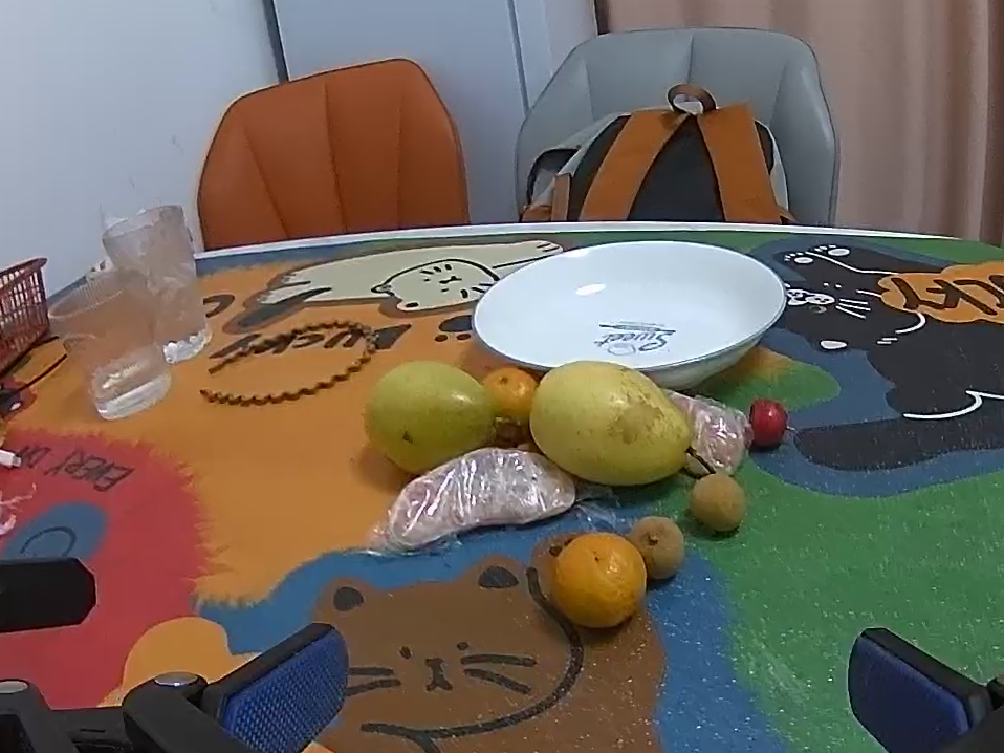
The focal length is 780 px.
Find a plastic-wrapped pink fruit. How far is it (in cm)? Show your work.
Location: (484, 502)
Edge pixels: (387, 514), (564, 473)
Size in pixels = sqrt((564 - 387)^2 + (514 - 473)^2) = 182 px
Physical size ≈ 9.2 cm
Depth = focal length * physical size / size in pixels = 780 * 9.2 / 182 = 39.4 cm
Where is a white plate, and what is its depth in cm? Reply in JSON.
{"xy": [636, 314], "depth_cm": 56.3}
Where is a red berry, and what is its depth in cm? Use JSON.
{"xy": [769, 424], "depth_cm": 41.4}
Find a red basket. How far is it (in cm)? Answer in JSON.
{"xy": [2, 314], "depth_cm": 68.8}
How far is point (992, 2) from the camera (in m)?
1.334
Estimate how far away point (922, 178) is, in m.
1.624
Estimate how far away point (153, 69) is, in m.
1.043
